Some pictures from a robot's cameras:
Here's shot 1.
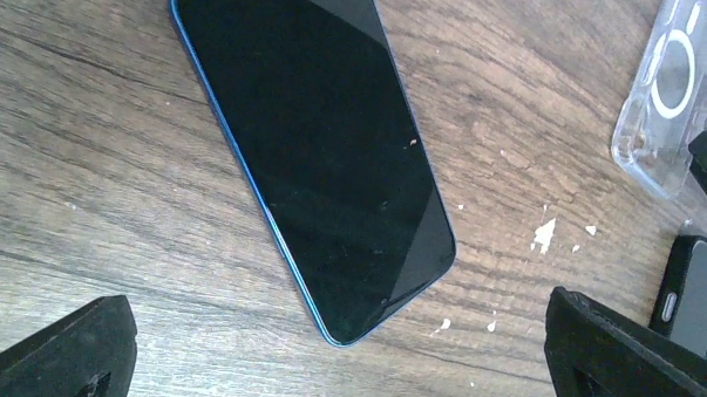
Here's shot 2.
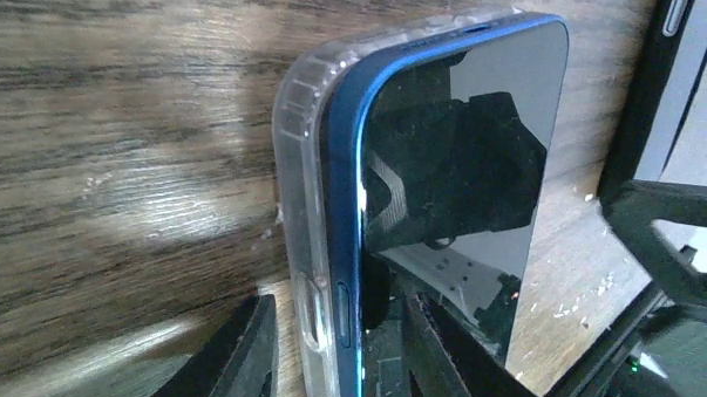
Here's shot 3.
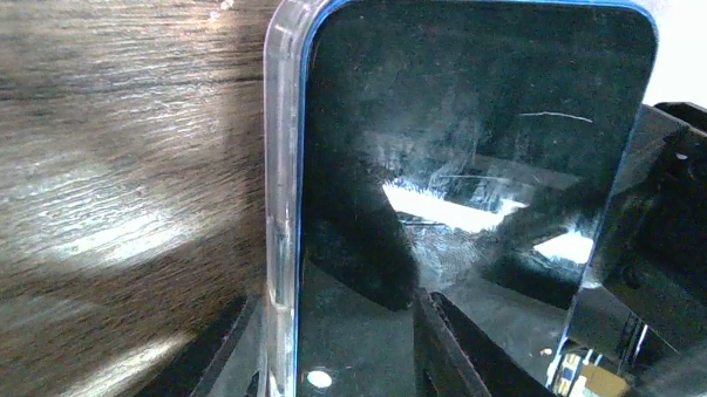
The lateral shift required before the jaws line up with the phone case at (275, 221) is 12 mm to the left.
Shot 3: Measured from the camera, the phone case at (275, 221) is 88 mm away.
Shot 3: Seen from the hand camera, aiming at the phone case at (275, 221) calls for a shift up.
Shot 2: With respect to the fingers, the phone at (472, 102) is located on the right.
